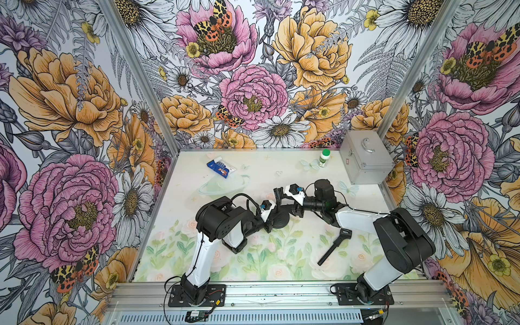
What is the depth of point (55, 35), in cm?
55.3
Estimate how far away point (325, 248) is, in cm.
87.0
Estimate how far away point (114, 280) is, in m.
0.770
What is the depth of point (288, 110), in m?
1.069
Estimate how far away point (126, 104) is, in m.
0.840
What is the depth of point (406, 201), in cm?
98.4
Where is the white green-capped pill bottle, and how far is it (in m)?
(325, 155), 1.096 m
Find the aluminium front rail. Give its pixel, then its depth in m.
(134, 294), 0.787 m
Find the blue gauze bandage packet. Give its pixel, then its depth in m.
(224, 169), 1.097 m
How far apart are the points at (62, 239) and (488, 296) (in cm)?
126.1
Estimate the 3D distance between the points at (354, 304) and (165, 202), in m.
0.924
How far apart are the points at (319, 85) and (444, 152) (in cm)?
56.7
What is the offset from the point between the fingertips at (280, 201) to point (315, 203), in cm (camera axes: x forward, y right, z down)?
-8.0, 13.0, -0.6
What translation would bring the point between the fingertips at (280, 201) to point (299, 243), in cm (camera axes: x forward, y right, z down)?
2.2, 8.5, 18.3
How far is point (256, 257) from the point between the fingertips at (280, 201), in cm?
24.8
